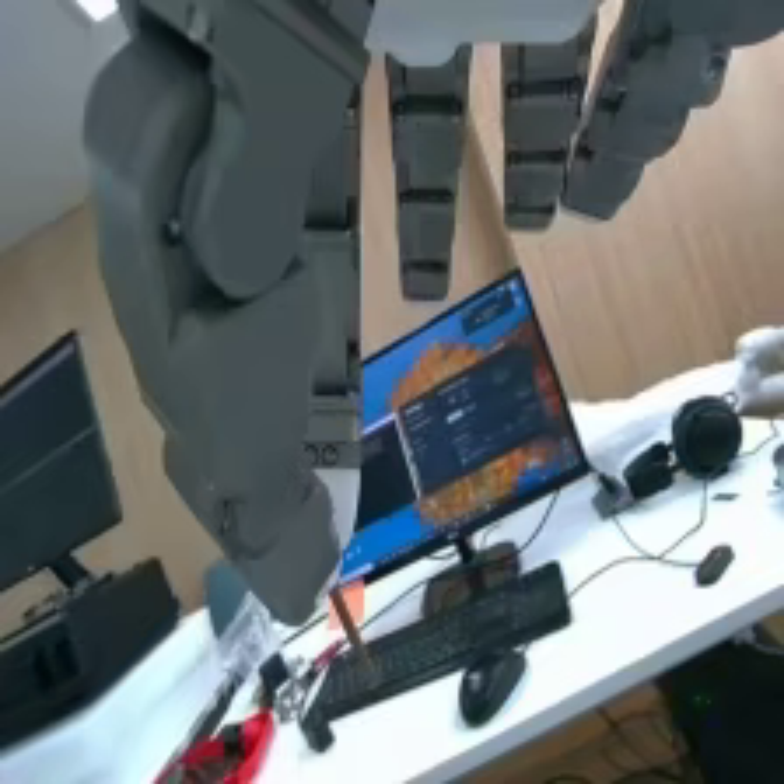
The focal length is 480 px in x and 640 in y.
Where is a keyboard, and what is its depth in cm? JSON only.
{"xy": [533, 607], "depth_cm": 71.9}
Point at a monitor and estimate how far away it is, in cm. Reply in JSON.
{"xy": [467, 421], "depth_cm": 93.7}
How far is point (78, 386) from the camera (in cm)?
99.9
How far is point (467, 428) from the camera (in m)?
0.937
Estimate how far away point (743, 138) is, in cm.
241.0
